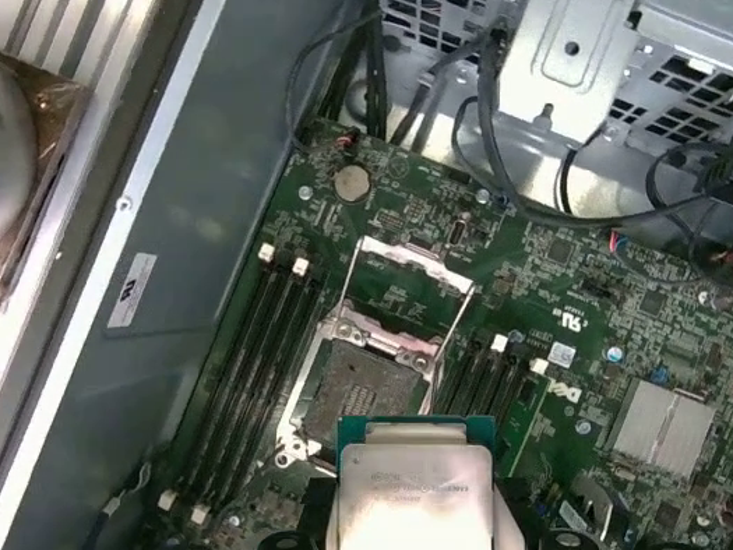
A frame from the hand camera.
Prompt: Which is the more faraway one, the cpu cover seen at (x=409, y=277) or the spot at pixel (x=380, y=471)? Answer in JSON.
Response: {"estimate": "cpu cover seen at (x=409, y=277)"}

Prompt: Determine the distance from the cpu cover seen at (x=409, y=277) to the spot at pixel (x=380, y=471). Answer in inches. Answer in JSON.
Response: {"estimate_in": 6.7}

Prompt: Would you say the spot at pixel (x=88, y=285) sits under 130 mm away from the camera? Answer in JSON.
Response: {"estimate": false}

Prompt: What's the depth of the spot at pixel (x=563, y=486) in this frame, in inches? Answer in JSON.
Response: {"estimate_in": 11.8}

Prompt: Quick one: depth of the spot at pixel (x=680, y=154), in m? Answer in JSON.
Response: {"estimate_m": 0.320}

